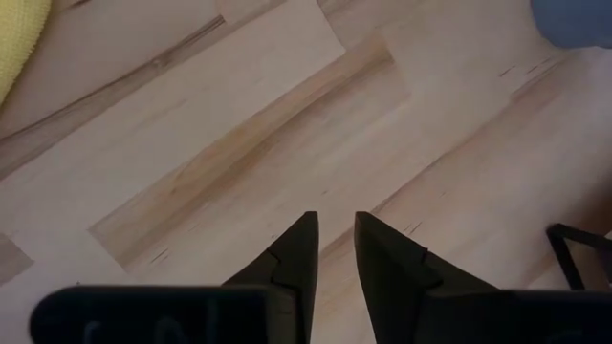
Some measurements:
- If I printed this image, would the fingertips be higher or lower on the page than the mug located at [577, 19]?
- Lower
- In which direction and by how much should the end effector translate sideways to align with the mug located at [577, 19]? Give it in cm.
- 16.8 cm right
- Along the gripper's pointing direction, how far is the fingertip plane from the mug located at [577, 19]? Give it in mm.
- Roughly 131 mm
